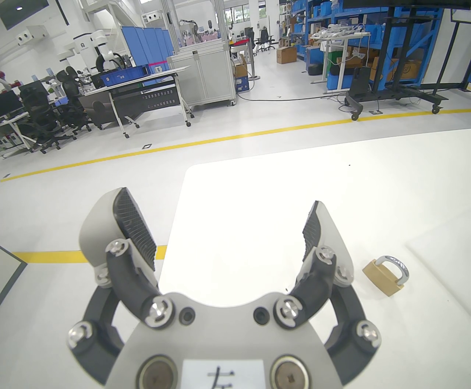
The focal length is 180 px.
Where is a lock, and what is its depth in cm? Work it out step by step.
Location: (382, 277)
Endpoints: (374, 259), (402, 287)
Size in pixels = √((402 - 374)² + (287 - 259)²) = 40 px
True size ≈ 4.6 cm
Depth = focal length · true size / size in pixels = 180 · 4.6 / 40 = 20.7 cm
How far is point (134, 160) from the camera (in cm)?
204.3
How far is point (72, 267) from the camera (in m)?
1.104
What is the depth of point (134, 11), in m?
3.634
